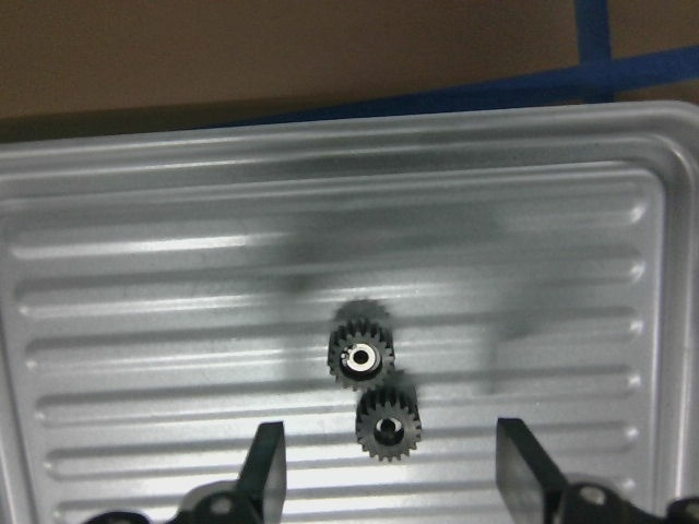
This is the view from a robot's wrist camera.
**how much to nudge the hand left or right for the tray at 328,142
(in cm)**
Left by 1.9 centimetres

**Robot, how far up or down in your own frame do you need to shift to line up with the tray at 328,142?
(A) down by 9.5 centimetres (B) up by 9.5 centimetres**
(B) up by 9.5 centimetres

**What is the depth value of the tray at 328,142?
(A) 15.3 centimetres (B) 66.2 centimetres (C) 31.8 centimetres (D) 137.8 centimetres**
(A) 15.3 centimetres

